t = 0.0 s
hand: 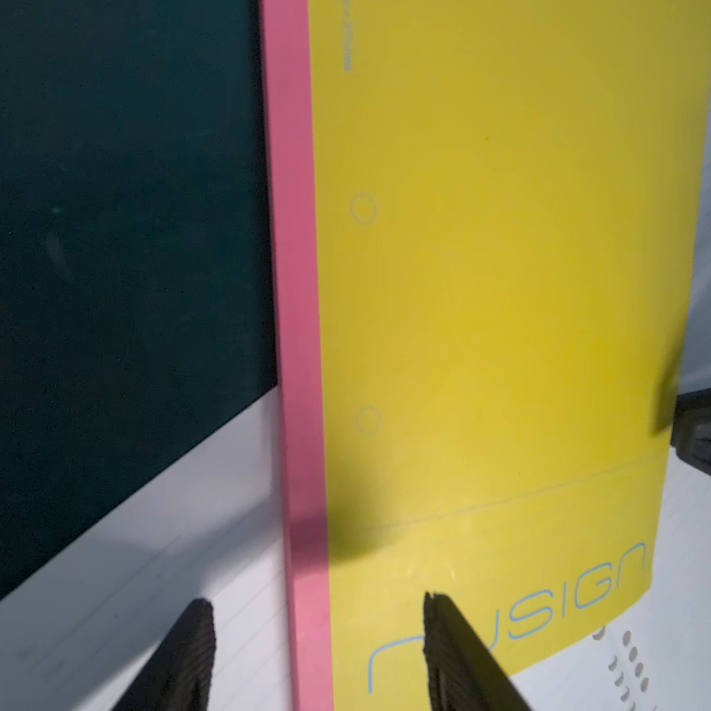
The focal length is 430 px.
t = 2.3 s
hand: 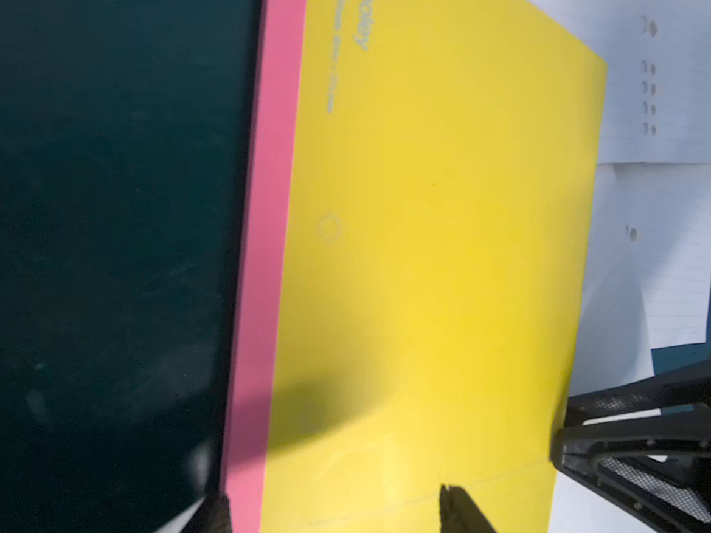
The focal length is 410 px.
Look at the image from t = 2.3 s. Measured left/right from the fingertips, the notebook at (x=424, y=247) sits 3 cm to the right.
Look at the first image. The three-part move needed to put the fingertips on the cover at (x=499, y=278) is 5 cm to the right, 5 cm up and 5 cm forward.
